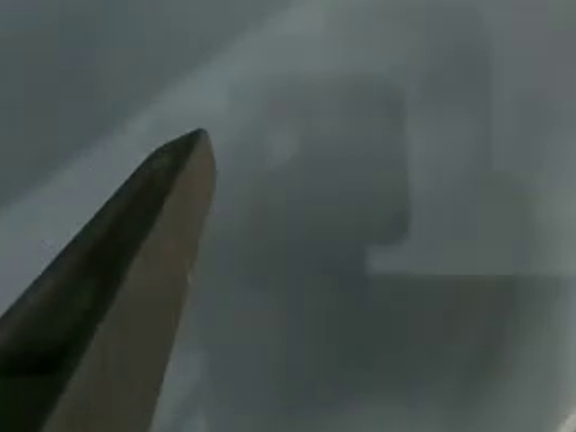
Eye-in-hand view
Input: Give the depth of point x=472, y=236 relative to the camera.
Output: 17.2 cm.
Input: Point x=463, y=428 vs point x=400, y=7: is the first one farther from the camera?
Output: Nope.
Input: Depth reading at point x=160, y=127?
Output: 19.3 cm.
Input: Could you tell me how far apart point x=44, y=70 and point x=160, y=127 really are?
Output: 3.5 cm.
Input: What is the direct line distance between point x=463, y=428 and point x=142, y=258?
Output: 9.3 cm.
